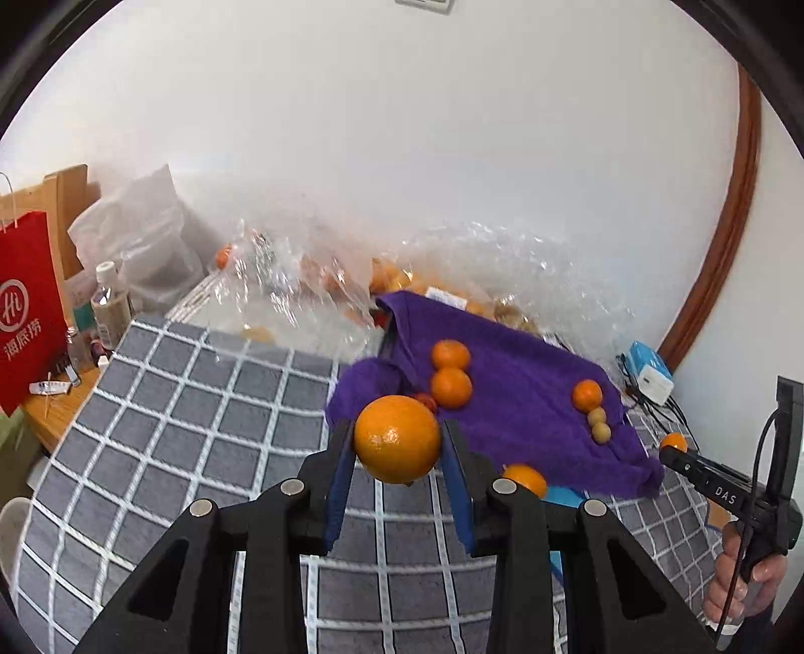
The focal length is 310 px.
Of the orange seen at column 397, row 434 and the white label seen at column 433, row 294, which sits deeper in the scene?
white label
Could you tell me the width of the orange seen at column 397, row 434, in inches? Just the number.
1.2
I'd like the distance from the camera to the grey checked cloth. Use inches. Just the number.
7.6
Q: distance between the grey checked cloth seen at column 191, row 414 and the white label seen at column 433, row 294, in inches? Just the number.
13.0
